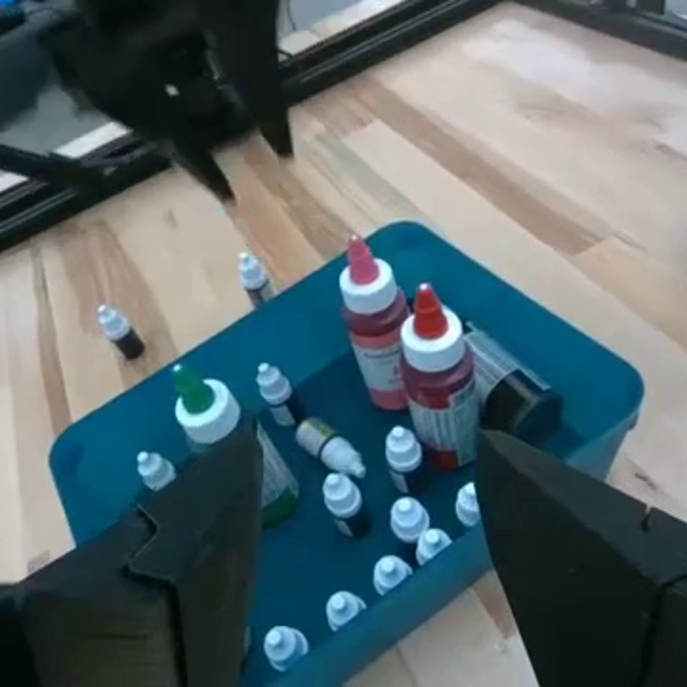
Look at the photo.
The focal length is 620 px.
To grab the red-labelled bottle located at column 437, row 359, do I steer left or right? The side of the gripper that the red-labelled bottle located at column 437, row 359 is on is the right.
Right or left: which way to slide the gripper toward the tray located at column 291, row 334? With respect to the fingers, the tray is located on the left.
As viewed from the wrist camera, by how much is the tiny bottle located at column 340, row 493 above or below the gripper's line? Looking through the wrist camera, the vertical separation between the gripper's forward line and the tiny bottle located at column 340, row 493 is 11.6 cm down.
camera to the tray distance pls Along the camera's viewing axis, the tray is 36.6 cm out.
Tell me whether the jaws would still fall short of the tiny bottle located at column 340, row 493 once pushed 40 cm along their axis. No
How far ahead, along the approach direction, is the red-labelled bottle located at column 437, row 359 from the gripper fingers? The approach-axis offset between the TCP and the red-labelled bottle located at column 437, row 359 is 15.8 cm.
